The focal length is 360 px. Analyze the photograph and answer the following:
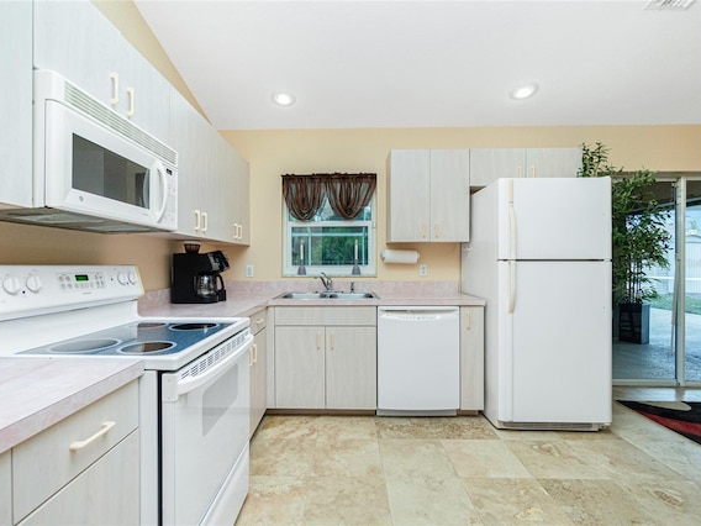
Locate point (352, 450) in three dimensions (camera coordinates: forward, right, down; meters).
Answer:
(2.25, 0.01, 1.18)

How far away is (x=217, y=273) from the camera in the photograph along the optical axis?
2625mm

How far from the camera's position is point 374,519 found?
1666 millimetres

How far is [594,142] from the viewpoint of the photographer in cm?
333

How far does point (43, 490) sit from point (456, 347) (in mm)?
2488

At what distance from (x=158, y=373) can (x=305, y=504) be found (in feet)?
3.79

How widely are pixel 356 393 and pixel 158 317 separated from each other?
157 cm

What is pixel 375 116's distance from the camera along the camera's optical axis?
126 inches

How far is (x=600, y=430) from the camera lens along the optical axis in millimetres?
2595

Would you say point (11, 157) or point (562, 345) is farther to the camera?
point (562, 345)

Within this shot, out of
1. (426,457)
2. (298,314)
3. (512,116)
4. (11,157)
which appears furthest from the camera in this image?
(512,116)

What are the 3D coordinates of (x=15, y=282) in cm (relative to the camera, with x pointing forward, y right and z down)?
(116, -114, 6)

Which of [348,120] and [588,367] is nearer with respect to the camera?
[588,367]

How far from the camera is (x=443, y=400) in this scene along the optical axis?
2.72 m

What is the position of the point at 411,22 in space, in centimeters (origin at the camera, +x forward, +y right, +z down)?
(237, 40, -159)

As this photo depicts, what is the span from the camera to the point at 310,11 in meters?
2.29

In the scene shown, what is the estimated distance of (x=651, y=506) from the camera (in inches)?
71.5

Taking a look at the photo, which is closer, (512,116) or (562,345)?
(562,345)

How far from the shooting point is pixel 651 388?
3486 millimetres

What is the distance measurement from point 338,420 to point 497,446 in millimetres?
1103

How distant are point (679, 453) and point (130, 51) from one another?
3.76 metres

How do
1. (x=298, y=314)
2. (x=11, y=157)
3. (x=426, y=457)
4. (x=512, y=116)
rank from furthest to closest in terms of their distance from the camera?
1. (x=512, y=116)
2. (x=298, y=314)
3. (x=426, y=457)
4. (x=11, y=157)

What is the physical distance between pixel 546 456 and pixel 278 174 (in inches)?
117
